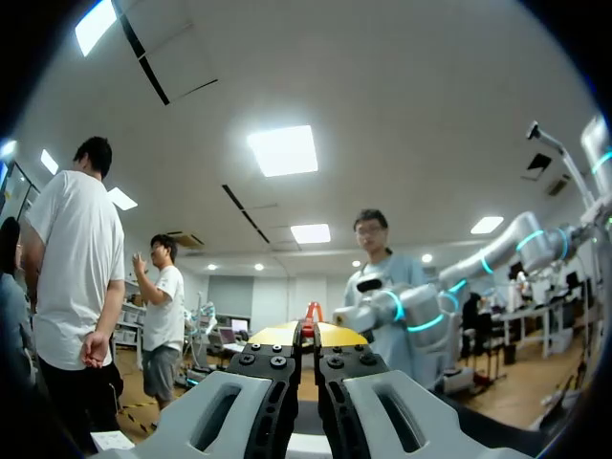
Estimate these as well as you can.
If I'm looking through this camera, how far away is the surface at (260, 372)?
1: 1.0 ft
2: 0.1 ft
3: 0.2 ft
4: 0.5 ft

3: 0.2 ft

Length of the straight line joining the surface at (163, 177) and the surface at (236, 148)?
1: 1.8 ft
2: 8.0 ft
3: 3.8 ft
4: 0.9 ft

3: 3.8 ft

How far is the surface at (375, 118) from me, looking through this camera?
1: 3.3 ft
2: 4.9 ft
3: 2.2 ft

2: 4.9 ft

Which of the surface at (236, 148) and the surface at (475, 246) is the camera farther from?
1: the surface at (236, 148)
2: the surface at (475, 246)

2: the surface at (475, 246)

Find how much deeper the surface at (179, 244) is than the surface at (292, 215) in this image.
1: 2.7 ft
2: 0.7 ft
3: 1.1 ft
4: 1.7 ft

1: 2.7 ft

